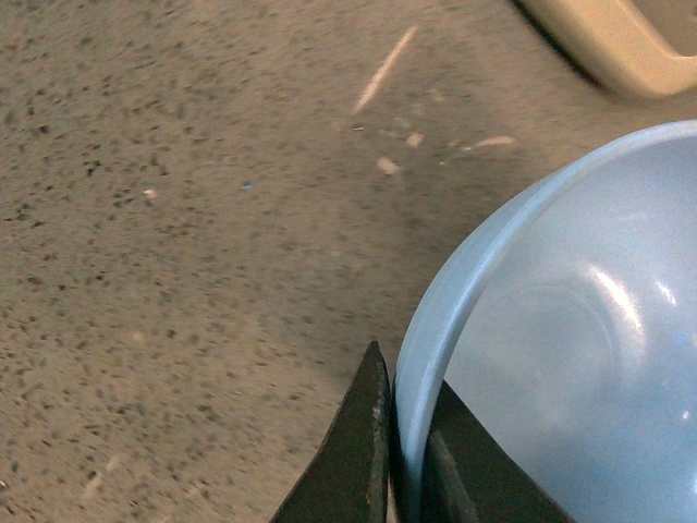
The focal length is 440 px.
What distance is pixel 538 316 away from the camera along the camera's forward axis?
133mm

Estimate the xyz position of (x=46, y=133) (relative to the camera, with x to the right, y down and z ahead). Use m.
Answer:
(-0.089, -0.040, 0.127)

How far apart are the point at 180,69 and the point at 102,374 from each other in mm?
102

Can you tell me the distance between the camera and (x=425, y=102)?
0.620 ft

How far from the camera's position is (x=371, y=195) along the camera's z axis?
0.170 meters

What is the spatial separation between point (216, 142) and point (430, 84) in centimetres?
10.0

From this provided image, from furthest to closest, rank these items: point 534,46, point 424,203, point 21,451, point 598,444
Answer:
point 534,46
point 424,203
point 598,444
point 21,451

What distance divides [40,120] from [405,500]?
14.1cm

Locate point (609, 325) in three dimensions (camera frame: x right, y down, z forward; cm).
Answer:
(8.4, 1.8, 13.9)

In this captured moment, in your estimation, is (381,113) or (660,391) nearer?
(660,391)

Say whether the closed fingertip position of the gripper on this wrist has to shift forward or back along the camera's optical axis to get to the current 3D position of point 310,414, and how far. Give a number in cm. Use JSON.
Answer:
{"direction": "forward", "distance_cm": 4.5}

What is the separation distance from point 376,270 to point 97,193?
9.6 centimetres

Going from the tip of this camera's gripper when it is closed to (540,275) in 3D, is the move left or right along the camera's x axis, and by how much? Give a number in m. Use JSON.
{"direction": "right", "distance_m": 0.049}

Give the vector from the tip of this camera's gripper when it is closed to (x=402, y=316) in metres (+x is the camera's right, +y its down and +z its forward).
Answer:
(0.012, -0.003, 0.064)

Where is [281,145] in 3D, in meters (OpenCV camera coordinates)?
(-0.024, -0.045, 0.159)

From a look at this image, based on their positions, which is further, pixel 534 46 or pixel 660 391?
pixel 534 46

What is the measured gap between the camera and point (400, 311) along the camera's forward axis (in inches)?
6.51

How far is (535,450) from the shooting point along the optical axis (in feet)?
0.439

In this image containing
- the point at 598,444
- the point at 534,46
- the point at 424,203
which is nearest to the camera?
the point at 598,444

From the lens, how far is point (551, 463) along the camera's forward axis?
0.441 feet

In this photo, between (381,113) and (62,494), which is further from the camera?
(381,113)

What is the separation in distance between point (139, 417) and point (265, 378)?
0.038 meters

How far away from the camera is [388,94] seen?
18.2cm

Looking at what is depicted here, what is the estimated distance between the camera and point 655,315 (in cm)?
13.8

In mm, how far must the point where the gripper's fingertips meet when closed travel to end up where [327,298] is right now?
58

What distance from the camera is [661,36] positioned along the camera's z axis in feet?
0.629

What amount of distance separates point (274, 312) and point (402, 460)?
0.085m
